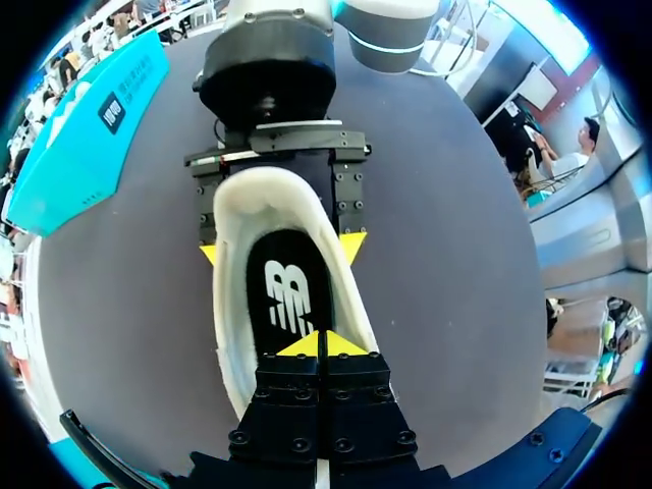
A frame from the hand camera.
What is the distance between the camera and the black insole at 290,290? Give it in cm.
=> Around 14.0 cm.
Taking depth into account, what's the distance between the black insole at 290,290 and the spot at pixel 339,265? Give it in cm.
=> Roughly 5.3 cm.
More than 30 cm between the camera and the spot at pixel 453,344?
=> no
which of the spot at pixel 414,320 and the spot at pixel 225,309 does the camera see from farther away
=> The spot at pixel 414,320, it's more distant.
